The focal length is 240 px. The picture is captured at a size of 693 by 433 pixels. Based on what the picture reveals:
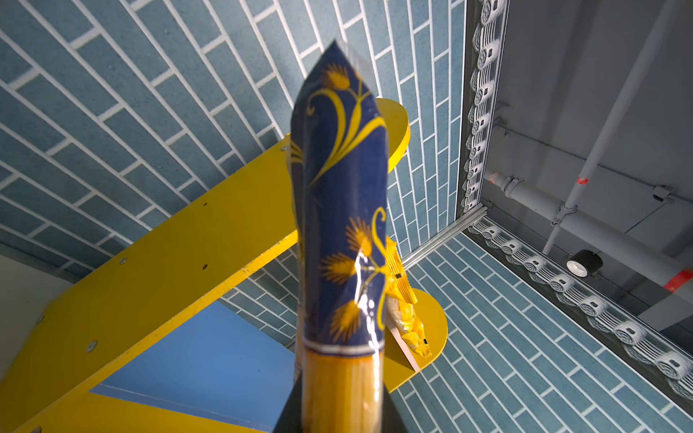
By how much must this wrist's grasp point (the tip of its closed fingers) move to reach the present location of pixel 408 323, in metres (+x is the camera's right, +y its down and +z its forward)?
(0.087, 0.048, 0.200)

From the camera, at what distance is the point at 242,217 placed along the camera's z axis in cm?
27.4

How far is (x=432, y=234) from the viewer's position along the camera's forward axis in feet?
2.921

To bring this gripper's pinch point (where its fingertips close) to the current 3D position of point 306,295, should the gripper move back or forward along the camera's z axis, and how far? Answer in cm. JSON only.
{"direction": "back", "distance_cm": 2.6}

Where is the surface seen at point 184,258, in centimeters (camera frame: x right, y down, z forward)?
(-17.1, 2.2, 27.2)

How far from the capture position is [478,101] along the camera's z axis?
59.5cm

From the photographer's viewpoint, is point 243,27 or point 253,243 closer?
point 253,243

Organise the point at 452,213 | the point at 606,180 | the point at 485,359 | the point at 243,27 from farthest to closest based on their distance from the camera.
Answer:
the point at 606,180 → the point at 452,213 → the point at 485,359 → the point at 243,27

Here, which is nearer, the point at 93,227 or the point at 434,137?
the point at 93,227

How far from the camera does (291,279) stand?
0.689 meters

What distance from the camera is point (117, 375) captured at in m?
0.241

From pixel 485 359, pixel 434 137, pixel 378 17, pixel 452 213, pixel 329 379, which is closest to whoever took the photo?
pixel 329 379

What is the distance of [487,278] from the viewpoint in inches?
30.86

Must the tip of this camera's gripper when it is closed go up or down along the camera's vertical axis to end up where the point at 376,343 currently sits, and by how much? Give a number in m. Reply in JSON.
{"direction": "up", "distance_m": 0.024}

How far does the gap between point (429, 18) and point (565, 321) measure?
0.763m

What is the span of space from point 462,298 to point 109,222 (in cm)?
89.2

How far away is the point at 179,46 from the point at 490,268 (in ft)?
3.005

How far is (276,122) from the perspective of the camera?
422 millimetres

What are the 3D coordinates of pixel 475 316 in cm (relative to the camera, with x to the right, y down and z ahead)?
(42.2, 22.6, 73.8)

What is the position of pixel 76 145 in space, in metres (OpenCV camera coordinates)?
(-0.354, -0.117, 0.330)

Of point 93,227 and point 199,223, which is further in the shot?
point 93,227

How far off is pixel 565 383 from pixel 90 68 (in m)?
1.051

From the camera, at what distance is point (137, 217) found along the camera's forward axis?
0.417 m

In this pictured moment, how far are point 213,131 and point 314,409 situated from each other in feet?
1.415

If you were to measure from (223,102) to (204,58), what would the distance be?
0.054 m

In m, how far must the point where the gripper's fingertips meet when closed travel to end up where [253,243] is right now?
0.169

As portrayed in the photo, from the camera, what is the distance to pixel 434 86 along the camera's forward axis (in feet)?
1.682
